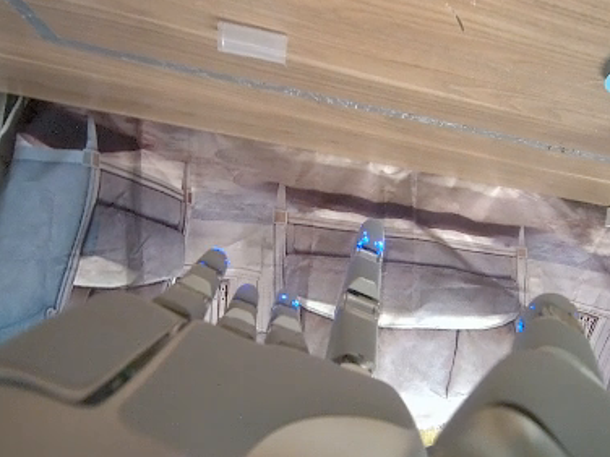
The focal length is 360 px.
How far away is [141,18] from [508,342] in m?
0.829

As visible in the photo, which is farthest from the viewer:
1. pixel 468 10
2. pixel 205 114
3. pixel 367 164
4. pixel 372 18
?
pixel 367 164

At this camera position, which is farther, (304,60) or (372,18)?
(304,60)

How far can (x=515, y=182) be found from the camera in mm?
745

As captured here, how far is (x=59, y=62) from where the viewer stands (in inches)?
19.07

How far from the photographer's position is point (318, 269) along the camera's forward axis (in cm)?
67.8

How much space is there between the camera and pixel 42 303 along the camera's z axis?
61.1 centimetres

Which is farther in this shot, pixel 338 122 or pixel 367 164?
pixel 367 164

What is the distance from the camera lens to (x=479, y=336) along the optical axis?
2.416 feet

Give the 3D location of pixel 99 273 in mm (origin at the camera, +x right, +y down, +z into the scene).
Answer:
(-356, 75, 653)

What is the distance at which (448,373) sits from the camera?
2.386ft

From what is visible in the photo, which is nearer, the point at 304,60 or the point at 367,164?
the point at 304,60

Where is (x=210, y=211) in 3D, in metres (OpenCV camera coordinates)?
(-0.178, -0.027, 0.710)

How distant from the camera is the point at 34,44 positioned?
44.4cm

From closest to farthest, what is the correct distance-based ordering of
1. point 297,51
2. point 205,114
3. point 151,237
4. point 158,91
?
point 297,51, point 158,91, point 205,114, point 151,237

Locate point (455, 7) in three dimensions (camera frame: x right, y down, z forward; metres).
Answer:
(0.112, -0.150, 0.274)

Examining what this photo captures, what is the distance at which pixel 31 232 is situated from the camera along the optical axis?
2.005 ft

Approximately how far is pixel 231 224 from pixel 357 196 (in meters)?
0.254

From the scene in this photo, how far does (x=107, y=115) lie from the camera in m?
0.673

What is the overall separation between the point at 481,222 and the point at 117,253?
0.734m

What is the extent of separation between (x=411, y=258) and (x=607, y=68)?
447 mm

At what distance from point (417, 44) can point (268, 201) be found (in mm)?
419

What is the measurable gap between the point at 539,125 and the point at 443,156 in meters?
0.191
